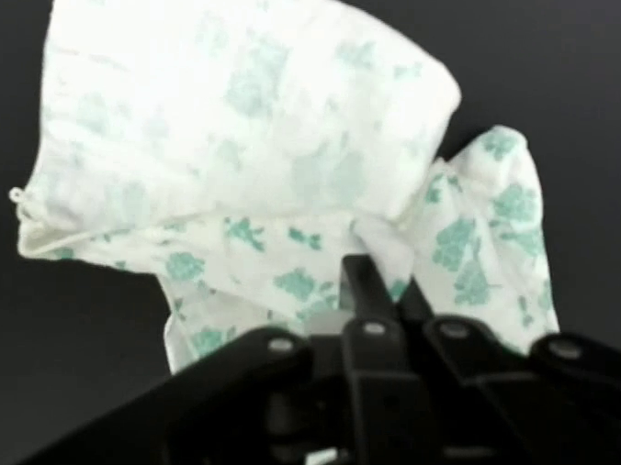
Relative to the camera, point column 107, row 139 sits at a depth of 22.0 cm.
The 3D distance between point column 152, row 36 and point column 39, row 238 comes to 7.8 cm.
The distance from the camera to point column 19, row 151 is 23.0 cm.
